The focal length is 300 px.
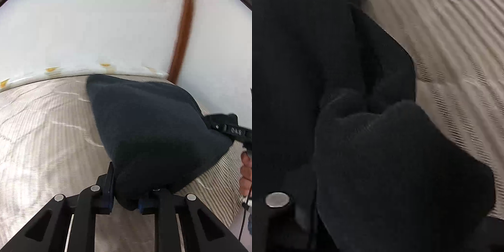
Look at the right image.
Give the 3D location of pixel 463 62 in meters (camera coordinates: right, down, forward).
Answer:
(0.064, -0.045, 0.216)

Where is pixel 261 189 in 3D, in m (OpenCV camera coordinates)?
(-0.060, 0.035, 0.152)

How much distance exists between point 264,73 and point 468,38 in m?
0.157

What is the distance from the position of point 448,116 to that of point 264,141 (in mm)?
113

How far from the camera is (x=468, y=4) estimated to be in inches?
9.94

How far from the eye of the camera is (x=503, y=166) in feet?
0.539

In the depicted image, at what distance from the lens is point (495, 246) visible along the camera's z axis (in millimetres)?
75

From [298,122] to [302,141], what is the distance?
0.42 inches

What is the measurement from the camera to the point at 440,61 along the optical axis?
0.221 m

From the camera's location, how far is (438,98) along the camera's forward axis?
203mm

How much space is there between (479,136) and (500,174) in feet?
0.093

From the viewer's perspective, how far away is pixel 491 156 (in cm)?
17.0

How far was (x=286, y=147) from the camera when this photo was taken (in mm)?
161

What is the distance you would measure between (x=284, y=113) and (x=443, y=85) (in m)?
0.109

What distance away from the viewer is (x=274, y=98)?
0.545 ft

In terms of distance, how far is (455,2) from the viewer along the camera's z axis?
0.260m

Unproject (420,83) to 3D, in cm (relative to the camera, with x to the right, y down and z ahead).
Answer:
(3.0, -3.0, 21.3)
